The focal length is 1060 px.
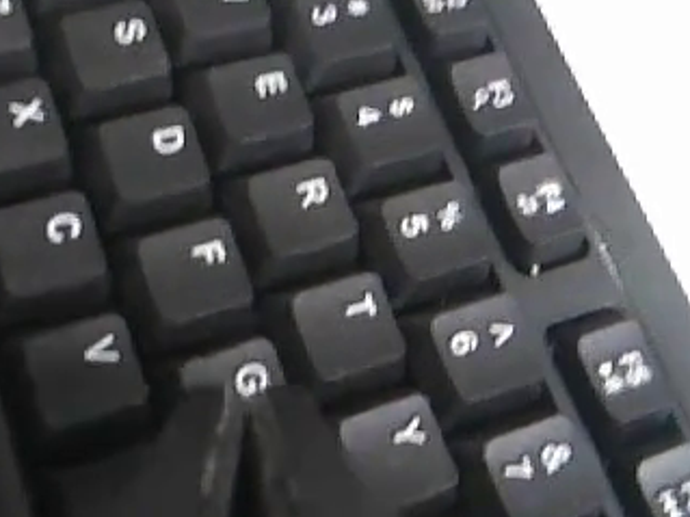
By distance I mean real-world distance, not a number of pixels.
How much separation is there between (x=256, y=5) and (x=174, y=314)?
2.11 inches

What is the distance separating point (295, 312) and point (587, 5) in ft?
0.34

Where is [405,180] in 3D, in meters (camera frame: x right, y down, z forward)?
(0.009, -0.012, 0.168)

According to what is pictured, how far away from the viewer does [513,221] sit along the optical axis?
167mm

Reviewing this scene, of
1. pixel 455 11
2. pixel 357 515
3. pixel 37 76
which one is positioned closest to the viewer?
pixel 357 515

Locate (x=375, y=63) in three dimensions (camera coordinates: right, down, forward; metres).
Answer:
(0.005, -0.031, 0.173)

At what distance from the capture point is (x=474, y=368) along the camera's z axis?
6.16 inches

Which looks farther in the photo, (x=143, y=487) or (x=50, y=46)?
(x=50, y=46)

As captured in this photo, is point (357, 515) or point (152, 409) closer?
point (357, 515)

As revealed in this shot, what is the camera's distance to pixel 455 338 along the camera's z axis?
6.18 inches

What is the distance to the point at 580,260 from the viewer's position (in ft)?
0.56

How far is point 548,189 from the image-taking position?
0.17 m

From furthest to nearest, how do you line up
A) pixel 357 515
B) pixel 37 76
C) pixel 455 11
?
pixel 455 11 → pixel 37 76 → pixel 357 515

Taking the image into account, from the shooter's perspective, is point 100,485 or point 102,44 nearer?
point 100,485

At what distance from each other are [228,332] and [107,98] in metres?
0.04

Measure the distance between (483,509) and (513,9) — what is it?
0.277 feet

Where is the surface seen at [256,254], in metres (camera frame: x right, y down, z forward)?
(-0.013, -0.001, 0.155)

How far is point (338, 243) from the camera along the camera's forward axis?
15.8 cm

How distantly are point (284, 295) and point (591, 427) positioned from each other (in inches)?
1.90

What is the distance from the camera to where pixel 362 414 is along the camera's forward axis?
0.488 ft

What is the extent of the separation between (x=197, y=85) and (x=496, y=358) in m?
0.06

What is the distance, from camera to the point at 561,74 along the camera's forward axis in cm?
18.3

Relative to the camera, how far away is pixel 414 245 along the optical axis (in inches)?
6.34
